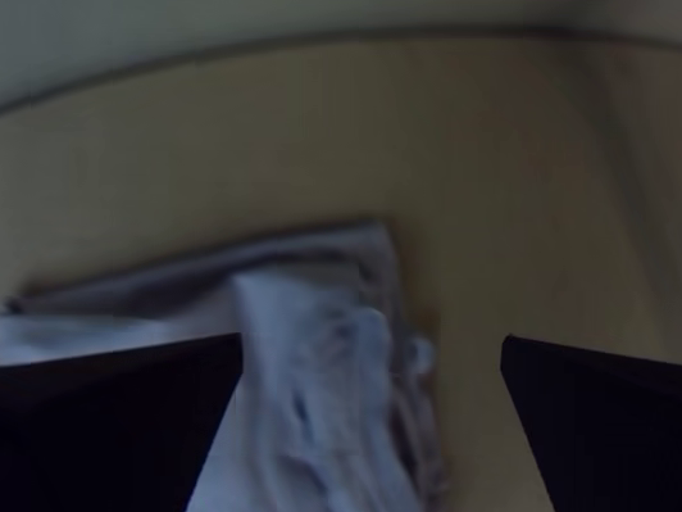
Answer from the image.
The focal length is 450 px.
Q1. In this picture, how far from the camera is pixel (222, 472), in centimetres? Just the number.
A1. 27.2

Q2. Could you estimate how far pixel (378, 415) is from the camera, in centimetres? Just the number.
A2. 29.8

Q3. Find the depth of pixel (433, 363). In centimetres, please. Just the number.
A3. 31.6

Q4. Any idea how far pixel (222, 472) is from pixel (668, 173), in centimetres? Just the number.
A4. 53.8

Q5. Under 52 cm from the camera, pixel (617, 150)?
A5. Yes

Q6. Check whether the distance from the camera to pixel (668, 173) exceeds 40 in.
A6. No

